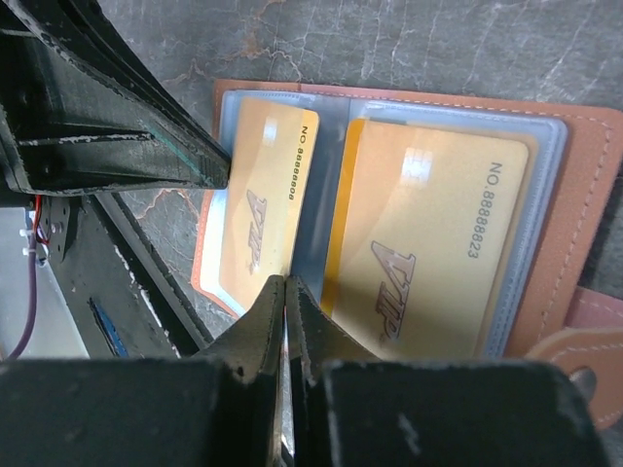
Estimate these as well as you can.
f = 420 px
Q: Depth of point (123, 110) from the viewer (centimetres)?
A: 15.7 centimetres, roughly.
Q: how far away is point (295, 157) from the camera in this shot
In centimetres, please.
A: Approximately 14.7 centimetres.
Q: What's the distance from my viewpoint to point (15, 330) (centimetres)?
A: The depth is 54.8 centimetres.
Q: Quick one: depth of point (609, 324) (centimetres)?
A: 10.0 centimetres from the camera.
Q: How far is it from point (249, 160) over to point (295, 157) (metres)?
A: roughly 0.028 metres
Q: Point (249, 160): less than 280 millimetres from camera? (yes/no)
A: yes
